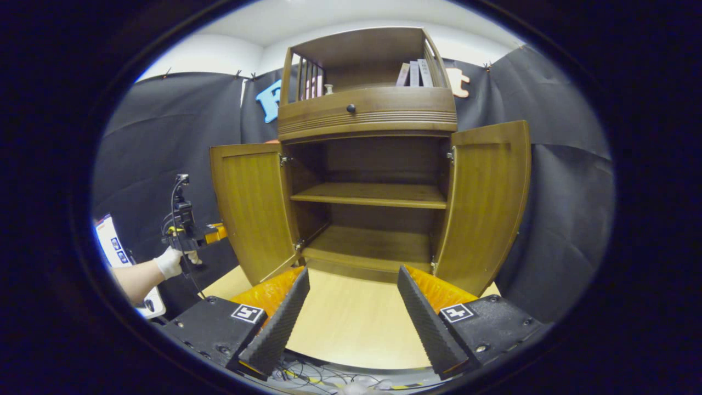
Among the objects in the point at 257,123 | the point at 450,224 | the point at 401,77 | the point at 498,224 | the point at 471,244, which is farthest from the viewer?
the point at 257,123

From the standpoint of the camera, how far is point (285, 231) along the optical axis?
2.060 ft

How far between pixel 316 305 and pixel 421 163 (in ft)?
2.770

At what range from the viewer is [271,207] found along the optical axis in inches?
21.78

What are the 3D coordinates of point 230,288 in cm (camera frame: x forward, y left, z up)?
(51.3, 51.6, -41.5)

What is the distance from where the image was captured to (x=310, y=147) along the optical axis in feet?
2.526

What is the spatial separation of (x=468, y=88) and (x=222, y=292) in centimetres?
183.9

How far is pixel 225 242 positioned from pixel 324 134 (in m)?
1.027

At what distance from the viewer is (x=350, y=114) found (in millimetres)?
450

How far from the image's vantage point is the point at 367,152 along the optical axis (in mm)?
872

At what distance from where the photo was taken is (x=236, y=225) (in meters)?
0.417

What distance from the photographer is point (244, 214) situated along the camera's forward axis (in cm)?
44.6

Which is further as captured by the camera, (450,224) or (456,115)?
(450,224)

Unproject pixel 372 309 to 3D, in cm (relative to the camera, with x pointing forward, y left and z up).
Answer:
(48.8, -6.8, -42.0)

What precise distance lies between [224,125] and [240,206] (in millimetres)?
851

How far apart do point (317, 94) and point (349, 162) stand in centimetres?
46.9

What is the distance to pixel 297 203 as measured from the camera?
686 millimetres

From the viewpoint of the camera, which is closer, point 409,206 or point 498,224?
point 498,224

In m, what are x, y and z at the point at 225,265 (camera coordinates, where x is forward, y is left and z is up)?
(0.948, 0.935, -0.536)

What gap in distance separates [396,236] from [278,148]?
0.693m

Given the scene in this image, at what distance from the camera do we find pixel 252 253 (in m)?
0.471

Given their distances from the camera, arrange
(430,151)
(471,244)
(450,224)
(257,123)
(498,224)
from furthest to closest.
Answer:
(257,123) > (430,151) > (450,224) > (471,244) > (498,224)

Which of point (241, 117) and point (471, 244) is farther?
point (241, 117)
